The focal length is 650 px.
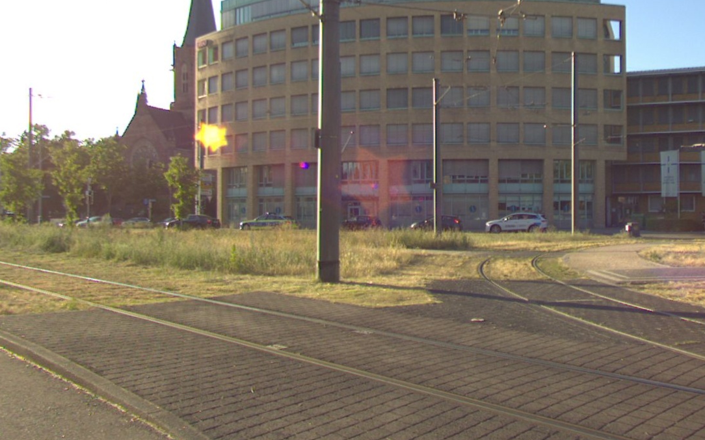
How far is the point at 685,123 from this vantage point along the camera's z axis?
2528 inches

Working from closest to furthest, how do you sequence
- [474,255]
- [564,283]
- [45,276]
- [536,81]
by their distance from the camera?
[564,283], [45,276], [474,255], [536,81]

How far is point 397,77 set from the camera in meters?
64.4

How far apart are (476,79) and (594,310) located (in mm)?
55838

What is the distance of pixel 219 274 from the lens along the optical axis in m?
16.8

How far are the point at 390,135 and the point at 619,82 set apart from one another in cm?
2388

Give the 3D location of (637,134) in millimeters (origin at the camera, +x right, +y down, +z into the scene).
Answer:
(30770, -8993, 66524)

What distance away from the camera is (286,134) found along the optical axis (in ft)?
230

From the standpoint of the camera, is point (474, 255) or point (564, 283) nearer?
point (564, 283)

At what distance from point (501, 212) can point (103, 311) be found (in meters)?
62.6

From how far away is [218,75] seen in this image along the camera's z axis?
7727 centimetres

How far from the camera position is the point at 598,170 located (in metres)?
62.2

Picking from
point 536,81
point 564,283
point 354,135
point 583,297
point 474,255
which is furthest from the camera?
point 354,135

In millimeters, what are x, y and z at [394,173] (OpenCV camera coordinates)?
(4301, -4533, 65304)

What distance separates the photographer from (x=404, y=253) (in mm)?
21694

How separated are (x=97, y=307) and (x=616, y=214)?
66.1 metres

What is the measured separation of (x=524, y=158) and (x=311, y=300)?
178 feet

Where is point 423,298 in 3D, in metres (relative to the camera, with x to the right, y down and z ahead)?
(1.23, 1.30, 10.99)

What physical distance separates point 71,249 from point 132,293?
1345 centimetres

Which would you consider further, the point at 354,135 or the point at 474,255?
the point at 354,135

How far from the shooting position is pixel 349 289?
41.2ft

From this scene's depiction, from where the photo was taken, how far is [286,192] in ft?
230

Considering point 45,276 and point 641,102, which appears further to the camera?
point 641,102
